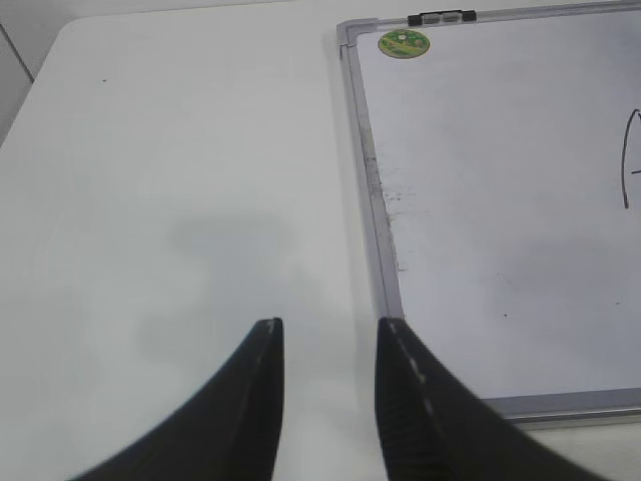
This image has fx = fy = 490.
Compute the depth of the white table at pixel (171, 181) in camera coordinates. In centimeters, please.

approx. 43.0 centimeters

Estimate depth: the point at (581, 137). In centimeters, please.

approx. 42.6 centimeters

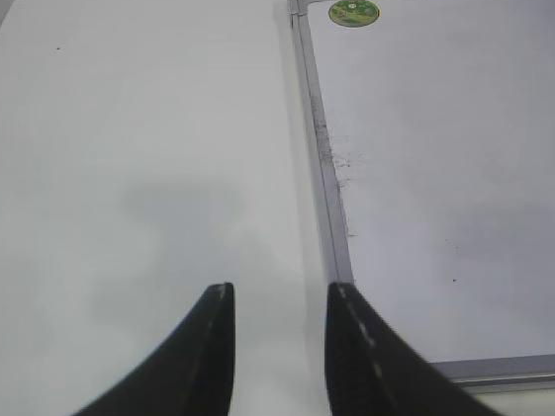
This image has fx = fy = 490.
Compute the depth of the blackboard at pixel (449, 166) in camera coordinates. In centimeters, please.

approx. 39.1 centimeters

Estimate depth: the white table at pixel (133, 147). In centimeters, please.

approx. 42.7 centimeters

